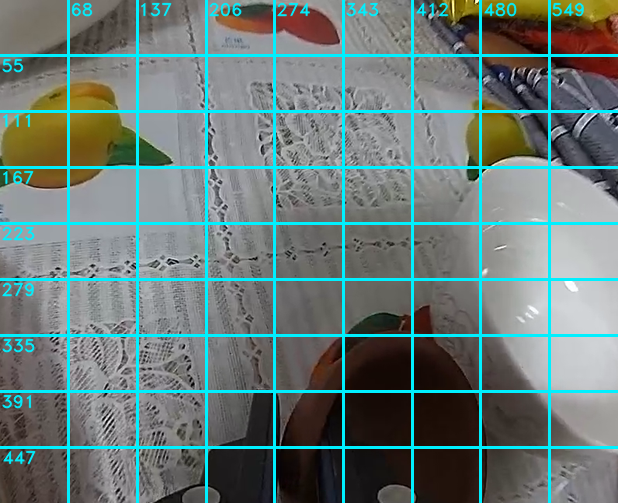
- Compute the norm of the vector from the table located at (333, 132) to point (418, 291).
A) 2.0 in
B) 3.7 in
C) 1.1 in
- B
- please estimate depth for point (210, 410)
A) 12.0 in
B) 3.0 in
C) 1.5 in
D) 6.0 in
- D
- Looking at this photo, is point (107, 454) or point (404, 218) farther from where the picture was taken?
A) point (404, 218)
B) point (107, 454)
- A
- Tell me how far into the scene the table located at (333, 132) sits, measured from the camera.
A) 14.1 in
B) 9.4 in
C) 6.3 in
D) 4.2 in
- B
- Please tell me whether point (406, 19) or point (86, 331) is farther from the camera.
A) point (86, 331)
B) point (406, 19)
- B
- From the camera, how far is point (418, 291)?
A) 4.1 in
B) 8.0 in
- B
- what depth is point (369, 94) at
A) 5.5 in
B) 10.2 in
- B
